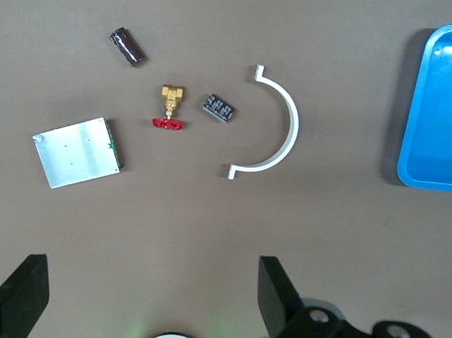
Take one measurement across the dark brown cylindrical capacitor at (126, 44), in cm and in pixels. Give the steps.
Real size ~ 6.3 cm
Opposite edges: (115, 30), (140, 62)
Size in the image = sqrt((140 - 115)**2 + (62 - 30)**2) = 41 px
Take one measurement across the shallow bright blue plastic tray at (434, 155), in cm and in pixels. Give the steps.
Real size ~ 25.1 cm
Opposite edges: (432, 33), (432, 189)
Size in the image = 189 - 33 = 156 px
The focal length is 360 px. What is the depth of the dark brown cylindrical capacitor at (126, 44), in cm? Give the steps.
Distance = focal length * real size / size in the image = 360 * 6.3 / 41 = 55.3 cm
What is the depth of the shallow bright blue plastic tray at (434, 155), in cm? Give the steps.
Distance = focal length * real size / size in the image = 360 * 25.1 / 156 = 57.9 cm
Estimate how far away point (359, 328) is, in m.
0.69
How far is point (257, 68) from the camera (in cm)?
57.9
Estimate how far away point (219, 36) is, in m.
0.59
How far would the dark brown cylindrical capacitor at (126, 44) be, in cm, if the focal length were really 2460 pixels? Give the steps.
Distance = focal length * real size / size in the image = 2460 * 6.3 / 41 = 378.0 cm
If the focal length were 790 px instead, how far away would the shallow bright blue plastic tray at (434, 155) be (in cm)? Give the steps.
Distance = focal length * real size / size in the image = 790 * 25.1 / 156 = 127.1 cm
